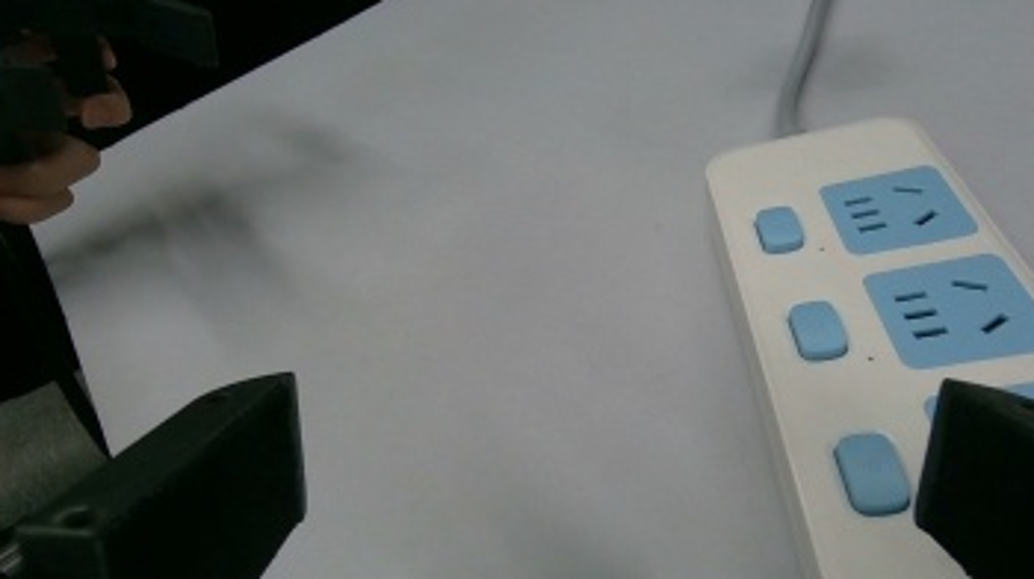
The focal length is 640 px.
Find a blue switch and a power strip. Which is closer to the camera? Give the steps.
Blue switch: pixel (872, 471), depth ~ 13.6 cm
Power strip: pixel (890, 296), depth ~ 16.6 cm
Compare the depths: 13.6 < 16.6
Closer to the camera: blue switch
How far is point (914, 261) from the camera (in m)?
0.171
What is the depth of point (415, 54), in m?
0.451
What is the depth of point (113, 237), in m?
0.390
